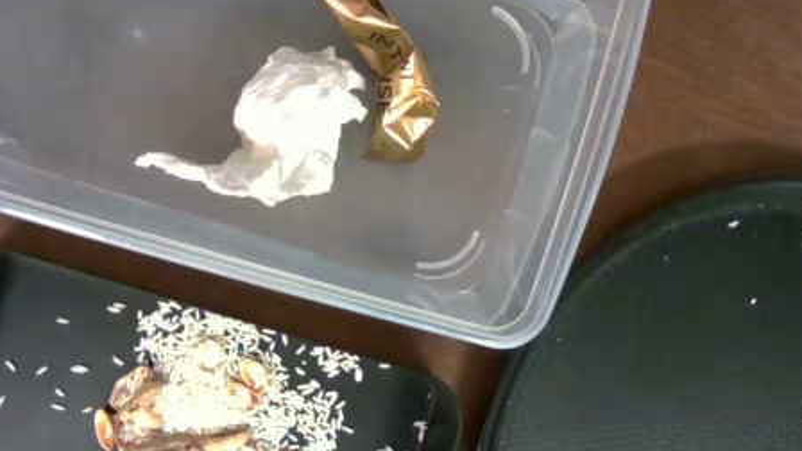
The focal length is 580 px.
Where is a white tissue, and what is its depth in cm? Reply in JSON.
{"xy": [296, 108], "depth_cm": 26.0}
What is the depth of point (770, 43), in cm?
34.4
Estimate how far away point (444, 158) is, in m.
0.323
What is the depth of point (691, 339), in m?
0.349
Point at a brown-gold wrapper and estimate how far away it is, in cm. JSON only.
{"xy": [407, 97], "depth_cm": 28.5}
